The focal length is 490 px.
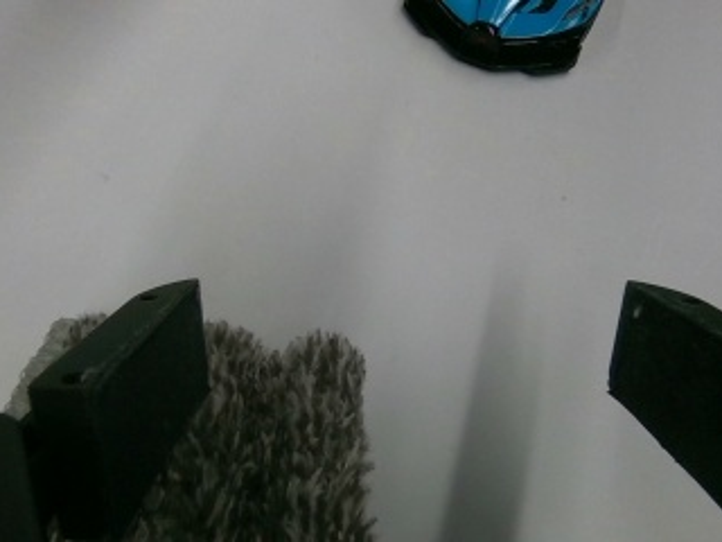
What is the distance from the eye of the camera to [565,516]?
131 millimetres

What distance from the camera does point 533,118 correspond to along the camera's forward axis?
178 mm

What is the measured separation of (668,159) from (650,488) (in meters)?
0.11

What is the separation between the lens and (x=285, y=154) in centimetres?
16.9

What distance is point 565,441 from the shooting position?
0.14 metres

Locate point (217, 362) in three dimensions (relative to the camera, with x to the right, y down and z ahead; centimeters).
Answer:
(-3.3, 2.1, 11.2)

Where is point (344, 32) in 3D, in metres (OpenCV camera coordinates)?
(-0.007, -0.093, 0.190)

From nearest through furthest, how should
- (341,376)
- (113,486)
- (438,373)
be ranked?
1. (113,486)
2. (341,376)
3. (438,373)

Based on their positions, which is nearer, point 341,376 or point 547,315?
point 341,376

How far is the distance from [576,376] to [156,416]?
0.390 ft

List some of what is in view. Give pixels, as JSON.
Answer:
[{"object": "fuzzy grey cloth", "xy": [260, 441]}]

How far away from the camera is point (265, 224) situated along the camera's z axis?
15.9cm

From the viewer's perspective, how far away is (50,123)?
17.1 cm

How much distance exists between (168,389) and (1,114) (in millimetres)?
153

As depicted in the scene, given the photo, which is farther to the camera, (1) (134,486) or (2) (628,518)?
(2) (628,518)

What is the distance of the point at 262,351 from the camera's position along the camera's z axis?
0.442ft

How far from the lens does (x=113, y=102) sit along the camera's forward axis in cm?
17.5

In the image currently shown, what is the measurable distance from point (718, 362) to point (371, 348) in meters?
0.09
